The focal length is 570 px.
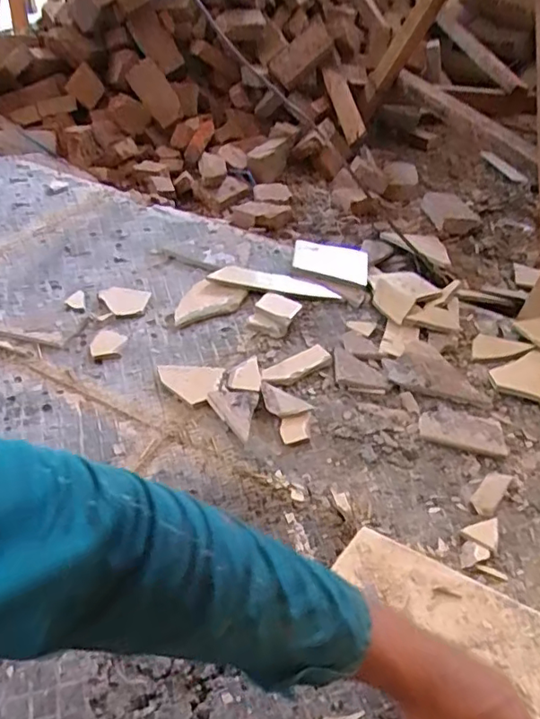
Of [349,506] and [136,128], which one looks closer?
[349,506]

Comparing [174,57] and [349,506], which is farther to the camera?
[174,57]

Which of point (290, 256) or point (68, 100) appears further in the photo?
point (68, 100)

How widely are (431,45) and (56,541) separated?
82.34 inches

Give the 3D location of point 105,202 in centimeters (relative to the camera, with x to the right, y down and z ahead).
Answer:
(-35.4, -33.8, 121.6)

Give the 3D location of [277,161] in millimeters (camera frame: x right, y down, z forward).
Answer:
(21, -557, 1596)

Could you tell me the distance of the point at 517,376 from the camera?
2.707 feet

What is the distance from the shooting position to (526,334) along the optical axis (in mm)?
896

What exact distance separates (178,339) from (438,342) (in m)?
0.398

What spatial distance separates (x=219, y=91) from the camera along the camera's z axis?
5.913 ft

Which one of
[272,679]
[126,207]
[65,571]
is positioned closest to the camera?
[65,571]

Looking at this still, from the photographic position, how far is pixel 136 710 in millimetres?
486

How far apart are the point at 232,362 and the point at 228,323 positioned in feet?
0.329

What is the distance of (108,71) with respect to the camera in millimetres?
1828

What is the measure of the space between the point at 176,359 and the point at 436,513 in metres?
0.414

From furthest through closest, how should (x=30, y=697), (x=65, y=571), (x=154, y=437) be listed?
1. (x=154, y=437)
2. (x=30, y=697)
3. (x=65, y=571)

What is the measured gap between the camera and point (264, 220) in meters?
1.309

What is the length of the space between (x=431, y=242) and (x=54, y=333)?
0.815 metres

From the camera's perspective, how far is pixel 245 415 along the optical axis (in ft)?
2.422

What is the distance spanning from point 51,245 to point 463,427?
0.809 meters

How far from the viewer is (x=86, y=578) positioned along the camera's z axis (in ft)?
0.826

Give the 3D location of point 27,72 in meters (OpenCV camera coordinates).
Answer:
(-0.790, -0.936, 1.843)

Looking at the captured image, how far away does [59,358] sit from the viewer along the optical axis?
0.830 metres
